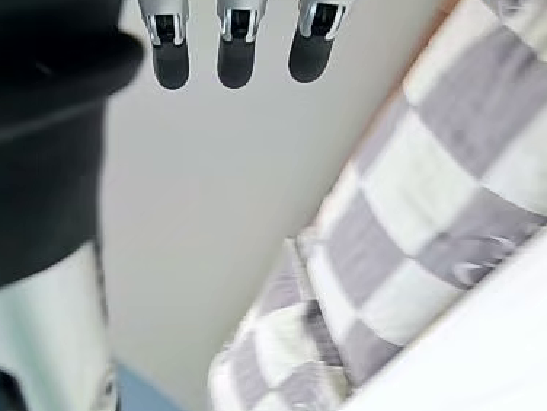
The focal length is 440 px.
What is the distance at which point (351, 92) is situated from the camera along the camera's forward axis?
0.669 meters

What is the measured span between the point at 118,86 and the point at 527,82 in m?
0.509

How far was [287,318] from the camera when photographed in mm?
788

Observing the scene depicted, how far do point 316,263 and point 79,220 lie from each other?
68.0cm

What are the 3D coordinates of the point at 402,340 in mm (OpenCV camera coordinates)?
(160, 171, 626)

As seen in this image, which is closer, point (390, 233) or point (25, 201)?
point (25, 201)

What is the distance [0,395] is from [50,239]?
0.032 m

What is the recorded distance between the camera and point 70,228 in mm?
66

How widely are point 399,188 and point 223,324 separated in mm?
595

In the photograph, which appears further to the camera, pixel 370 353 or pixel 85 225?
pixel 370 353

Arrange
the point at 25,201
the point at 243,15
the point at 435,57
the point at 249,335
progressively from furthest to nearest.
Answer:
the point at 249,335 → the point at 435,57 → the point at 243,15 → the point at 25,201

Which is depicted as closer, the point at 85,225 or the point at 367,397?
the point at 85,225

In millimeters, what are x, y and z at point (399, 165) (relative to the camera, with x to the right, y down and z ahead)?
(156, -52, 597)

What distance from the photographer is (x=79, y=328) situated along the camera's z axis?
7.7cm

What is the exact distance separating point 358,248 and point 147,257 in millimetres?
575

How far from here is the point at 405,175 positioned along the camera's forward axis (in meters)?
0.590

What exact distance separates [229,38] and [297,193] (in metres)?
0.630

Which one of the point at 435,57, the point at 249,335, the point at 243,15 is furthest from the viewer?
the point at 249,335

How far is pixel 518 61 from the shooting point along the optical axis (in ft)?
1.588

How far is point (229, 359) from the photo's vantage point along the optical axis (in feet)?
2.975

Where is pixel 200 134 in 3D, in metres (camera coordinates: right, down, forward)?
(-0.137, -0.133, 0.811)

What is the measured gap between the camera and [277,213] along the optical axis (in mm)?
829

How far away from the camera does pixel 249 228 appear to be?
0.871 meters
